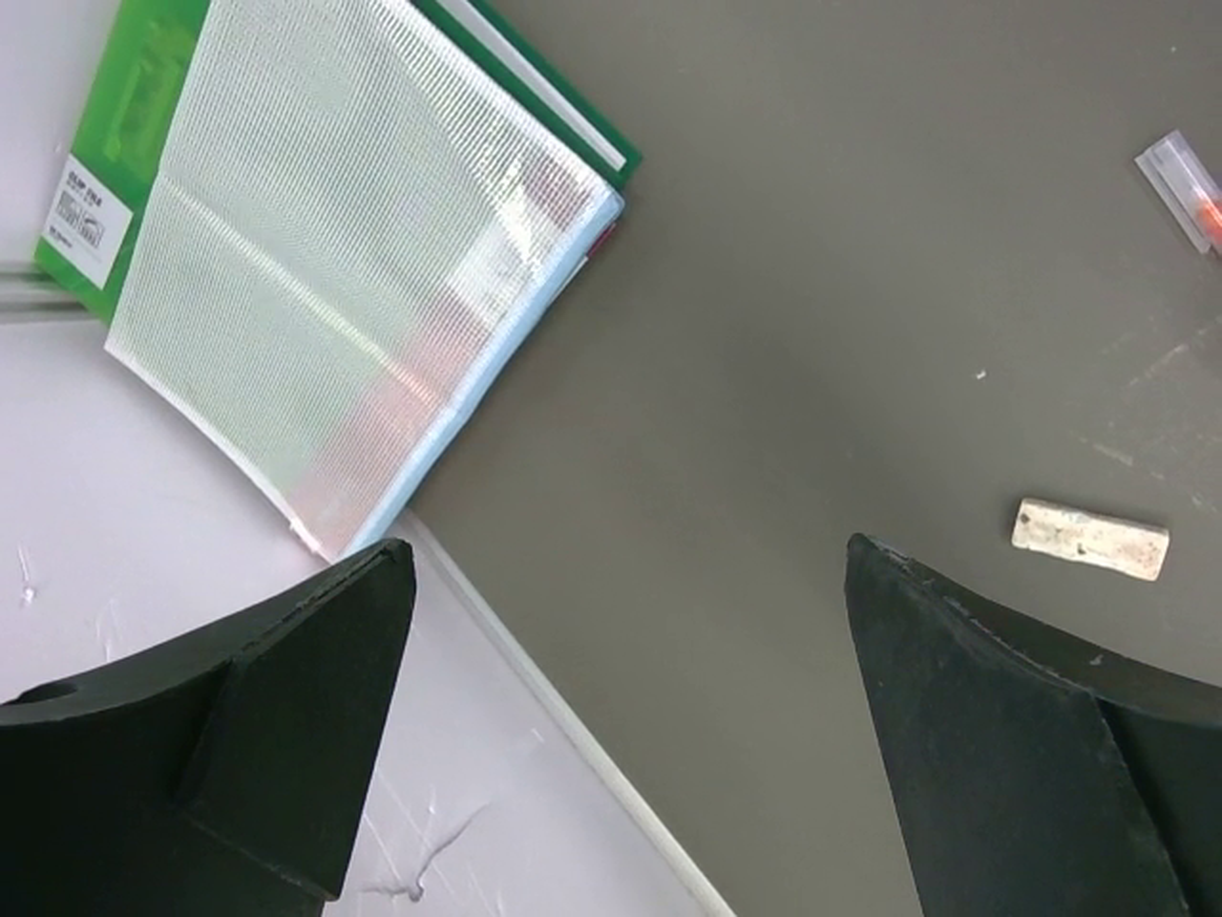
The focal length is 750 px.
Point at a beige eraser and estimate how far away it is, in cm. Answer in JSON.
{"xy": [1054, 530], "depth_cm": 31.0}
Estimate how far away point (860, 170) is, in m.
0.329
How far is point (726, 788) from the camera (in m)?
0.435
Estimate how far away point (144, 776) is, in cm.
6.9
